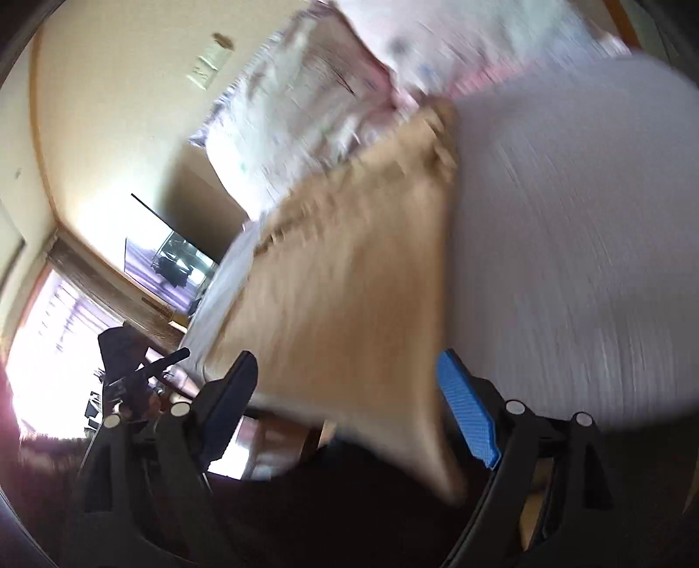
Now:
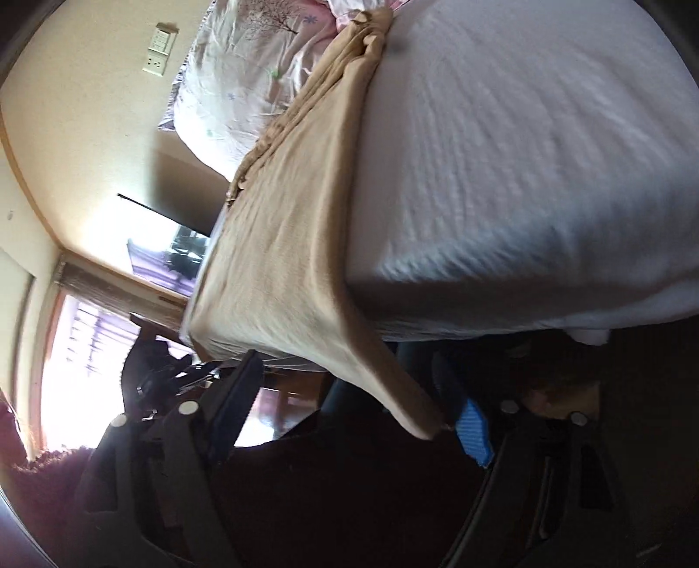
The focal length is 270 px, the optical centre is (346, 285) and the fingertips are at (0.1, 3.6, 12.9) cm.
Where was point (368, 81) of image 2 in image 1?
[451, 215]
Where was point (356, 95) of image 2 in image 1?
[442, 230]
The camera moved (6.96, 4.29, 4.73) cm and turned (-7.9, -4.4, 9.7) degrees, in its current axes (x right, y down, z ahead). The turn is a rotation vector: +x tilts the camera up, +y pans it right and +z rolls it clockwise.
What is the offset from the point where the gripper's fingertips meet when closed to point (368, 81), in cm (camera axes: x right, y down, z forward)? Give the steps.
In image 1: (451, 215)
Lens distortion: large, but it mostly cancels out here
Without the rotation = (451, 215) rotated by (7.9, 4.4, -9.7) degrees = (464, 150)
Parallax in x = 464 - 368 = 96 px
Pixels from centre = 464 - 346 = 118 px
Depth = (focal length * move right - pixels from centre * move ahead) / parallax = (270 * 6.96 - 118 * 4.73) / 96 = (1879.2 - 558.14) / 96 = 1321.06 / 96 = 13.8 cm
Right of the camera ≈ 1.4 cm
Down from the camera ≈ -13.3 cm
From the fingertips = (right, down, depth) - fingertips = (1.4, -13.3, 13.8) - (0.1, 3.6, 12.9) = (1.3, -16.9, 0.9) cm
Between the fingers? no
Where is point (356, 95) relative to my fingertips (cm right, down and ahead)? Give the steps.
In image 1: (442, 230)
Lens distortion: large, but it mostly cancels out here
Without the rotation = (442, 230) rotated by (7.9, 4.4, -9.7) degrees = (456, 169)
Parallax in x = 456 - 356 = 100 px
Pixels from centre = 456 - 346 = 110 px
Depth = (focal length * move right - pixels from centre * move ahead) / parallax = (270 * 6.96 - 110 * 4.73) / 100 = (1879.2 - 520.3) / 100 = 1358.9 / 100 = 13.6 cm
Right of the camera ≈ 0.6 cm
Down from the camera ≈ -11.7 cm
From the fingertips = (right, down, depth) - fingertips = (0.6, -11.7, 13.6) - (0.1, 3.6, 12.9) = (0.5, -15.3, 0.7) cm
Between the fingers? no
